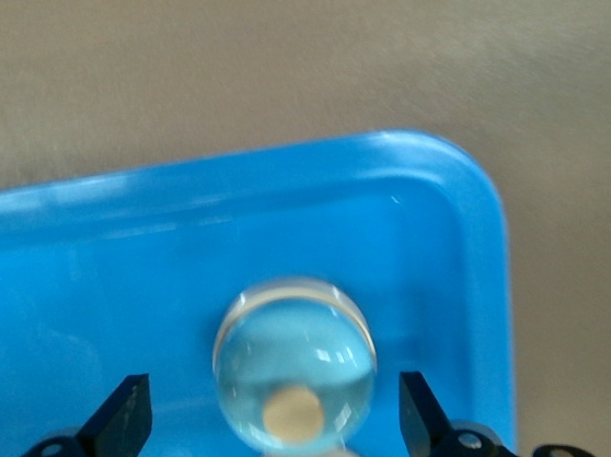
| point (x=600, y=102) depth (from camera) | 15.8cm. |
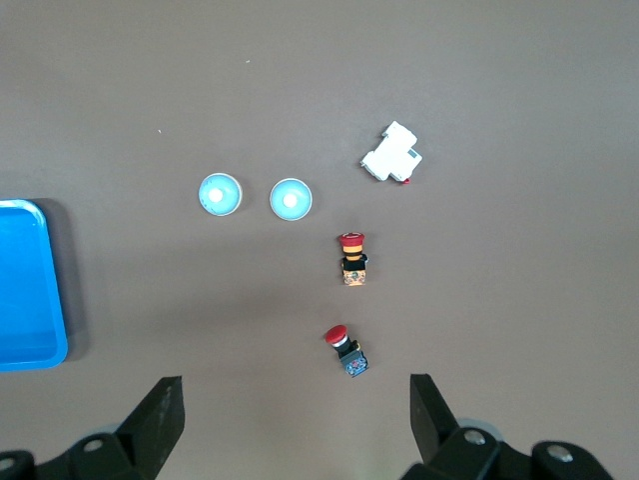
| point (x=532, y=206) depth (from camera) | 60.1cm. |
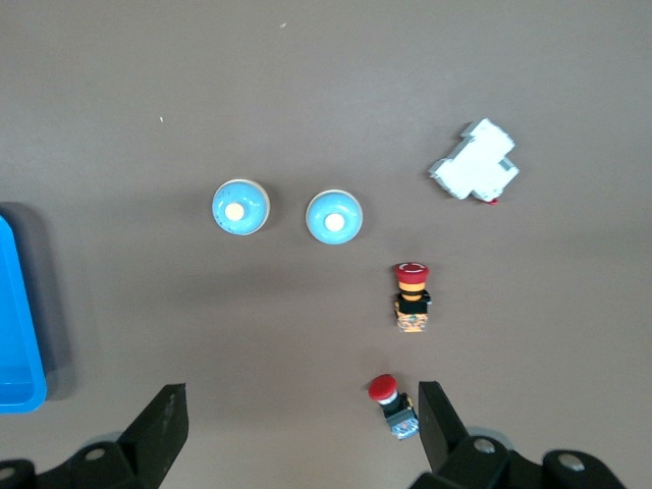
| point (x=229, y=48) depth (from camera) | 41.7cm. |
